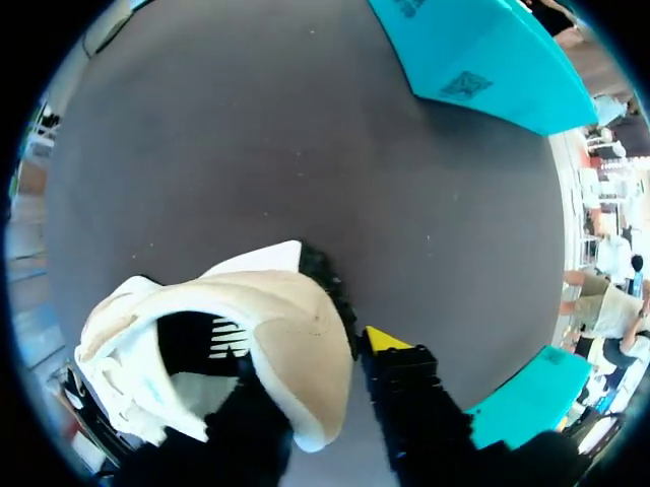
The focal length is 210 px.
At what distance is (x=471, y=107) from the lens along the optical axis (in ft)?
0.54

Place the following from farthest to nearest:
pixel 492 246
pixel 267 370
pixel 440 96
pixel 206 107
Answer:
pixel 492 246 > pixel 440 96 > pixel 206 107 > pixel 267 370

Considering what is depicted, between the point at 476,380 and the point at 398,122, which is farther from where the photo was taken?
the point at 476,380

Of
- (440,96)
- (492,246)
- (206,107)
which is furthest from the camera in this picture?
(492,246)

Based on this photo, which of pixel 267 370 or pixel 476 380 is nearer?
pixel 267 370

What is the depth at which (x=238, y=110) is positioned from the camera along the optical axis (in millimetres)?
138

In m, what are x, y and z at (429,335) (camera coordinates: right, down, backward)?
(0.087, 0.083, -0.182)

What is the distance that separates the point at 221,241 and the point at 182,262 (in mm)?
42

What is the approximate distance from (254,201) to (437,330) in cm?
19.9

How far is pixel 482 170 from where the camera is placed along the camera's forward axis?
17.9cm

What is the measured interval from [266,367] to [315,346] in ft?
0.07

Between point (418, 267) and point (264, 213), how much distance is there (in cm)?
13.2

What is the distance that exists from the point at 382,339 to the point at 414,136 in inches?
6.56

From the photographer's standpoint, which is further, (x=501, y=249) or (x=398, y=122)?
(x=501, y=249)

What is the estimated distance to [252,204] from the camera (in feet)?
0.48

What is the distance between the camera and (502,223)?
7.44 inches

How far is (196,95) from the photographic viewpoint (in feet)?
0.42

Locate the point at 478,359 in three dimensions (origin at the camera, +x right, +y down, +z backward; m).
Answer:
(0.176, 0.139, -0.202)

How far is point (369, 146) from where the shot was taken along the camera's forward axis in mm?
158

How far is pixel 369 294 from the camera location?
0.551ft

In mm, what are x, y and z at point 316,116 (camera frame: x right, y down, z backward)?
(-19, -109, -149)

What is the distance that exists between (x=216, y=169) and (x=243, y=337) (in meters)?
0.12

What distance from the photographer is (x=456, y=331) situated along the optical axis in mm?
188
